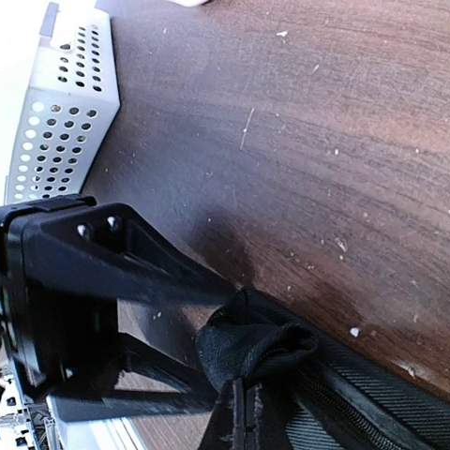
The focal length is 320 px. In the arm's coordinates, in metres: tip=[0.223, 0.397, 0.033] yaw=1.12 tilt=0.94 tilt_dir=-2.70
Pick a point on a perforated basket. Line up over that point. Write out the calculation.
Perforated basket: at (70, 108)
Where the gripper would land: (276, 381)
Error right in the image ~ -0.169 m
Error up in the image ~ 0.160 m
Image right, in the arm's axes = (cos(yaw), sin(yaw)) = (cos(1.12), sin(1.12)) = (0.436, 0.900)
Image up, in the arm's axes = (-sin(yaw), cos(yaw)) = (-0.900, 0.436)
Move = error right * image right + error up * image up = -0.169 * (0.436, 0.900) + 0.160 * (-0.900, 0.436) = (-0.218, -0.082) m
New position = tip + move = (0.223, 0.397) + (-0.218, -0.082) = (0.005, 0.315) m
Distance to move = sqrt((-0.218)**2 + (-0.082)**2) = 0.233 m
Lined up before the move (within 0.02 m)? 0.233 >= 0.02, so no
